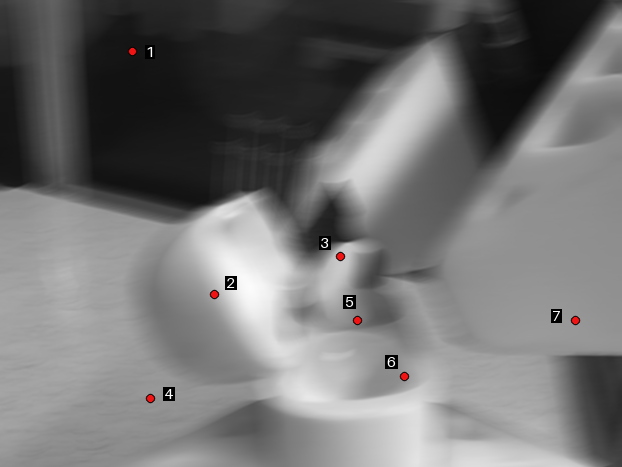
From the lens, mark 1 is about 28.3 inches away.
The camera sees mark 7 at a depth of 2.6 inches.
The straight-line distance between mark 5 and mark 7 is 1.3 inches.
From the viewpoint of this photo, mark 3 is 3.5 inches away.
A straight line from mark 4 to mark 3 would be 14.7 inches long.
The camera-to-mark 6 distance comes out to 2.8 inches.
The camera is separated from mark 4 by 16.5 inches.
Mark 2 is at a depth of 2.3 inches.
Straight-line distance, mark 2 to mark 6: 1.1 inches.
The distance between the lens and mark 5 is 3.4 inches.
